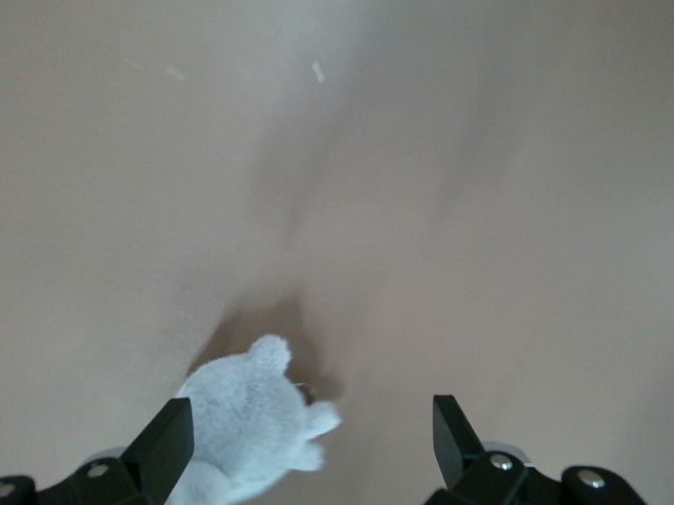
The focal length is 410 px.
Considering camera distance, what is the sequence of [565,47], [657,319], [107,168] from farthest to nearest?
[657,319] > [565,47] > [107,168]

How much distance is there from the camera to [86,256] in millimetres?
254

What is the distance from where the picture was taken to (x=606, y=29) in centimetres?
27.0

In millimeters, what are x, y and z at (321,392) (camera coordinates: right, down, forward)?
(-13, 99, 289)

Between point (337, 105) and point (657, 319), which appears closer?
point (337, 105)

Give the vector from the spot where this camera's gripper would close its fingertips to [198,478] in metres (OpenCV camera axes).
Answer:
(-0.057, 0.048, 0.030)

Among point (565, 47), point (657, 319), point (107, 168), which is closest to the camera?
point (107, 168)

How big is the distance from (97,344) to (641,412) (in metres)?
0.417

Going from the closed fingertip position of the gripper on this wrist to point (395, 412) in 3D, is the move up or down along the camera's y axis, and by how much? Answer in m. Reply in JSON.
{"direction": "down", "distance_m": 0.058}

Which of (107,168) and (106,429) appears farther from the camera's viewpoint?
(106,429)

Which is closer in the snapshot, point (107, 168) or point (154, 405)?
point (107, 168)

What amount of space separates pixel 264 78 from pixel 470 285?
19.6cm

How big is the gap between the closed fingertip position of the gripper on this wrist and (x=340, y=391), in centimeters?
13.4

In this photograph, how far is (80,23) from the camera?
0.233 m

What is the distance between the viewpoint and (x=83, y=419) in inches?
10.72

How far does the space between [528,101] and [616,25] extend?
77mm

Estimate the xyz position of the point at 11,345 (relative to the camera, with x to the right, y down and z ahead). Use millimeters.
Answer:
(-209, 58, 257)

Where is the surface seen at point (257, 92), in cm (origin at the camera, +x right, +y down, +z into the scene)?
(-5.1, -10.0, 25.1)

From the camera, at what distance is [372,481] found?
307 mm

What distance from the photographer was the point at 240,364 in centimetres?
22.7

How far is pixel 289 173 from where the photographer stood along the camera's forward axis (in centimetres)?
26.2

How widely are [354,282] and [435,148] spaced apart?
105 millimetres

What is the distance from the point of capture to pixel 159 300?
265 mm

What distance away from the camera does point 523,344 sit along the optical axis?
30.5 centimetres

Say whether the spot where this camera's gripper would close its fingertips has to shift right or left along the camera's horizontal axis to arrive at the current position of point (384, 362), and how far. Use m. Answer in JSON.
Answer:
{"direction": "right", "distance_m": 0.043}

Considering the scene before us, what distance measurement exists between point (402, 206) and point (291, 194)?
7.5 cm

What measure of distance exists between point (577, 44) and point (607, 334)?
212 millimetres
